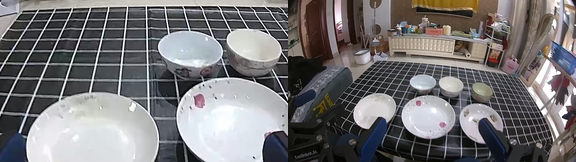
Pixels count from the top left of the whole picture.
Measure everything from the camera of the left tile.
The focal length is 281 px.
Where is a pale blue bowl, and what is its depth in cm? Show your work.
Location: (189, 54)
Edge pixels: (160, 56), (222, 56)
Apparent size = 222 - 160 = 62 px
True size: about 10.7 cm
Distance from the camera = focal length * true size / apparent size = 281 * 10.7 / 62 = 48.5 cm
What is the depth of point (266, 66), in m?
0.447
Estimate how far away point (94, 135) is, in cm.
37.1
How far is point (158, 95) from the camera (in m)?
0.454
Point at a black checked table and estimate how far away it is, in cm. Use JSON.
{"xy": [92, 40], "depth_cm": 59.3}
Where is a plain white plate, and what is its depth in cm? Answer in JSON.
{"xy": [92, 143], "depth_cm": 36.0}
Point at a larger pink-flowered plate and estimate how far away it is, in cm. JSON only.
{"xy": [237, 126], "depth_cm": 38.8}
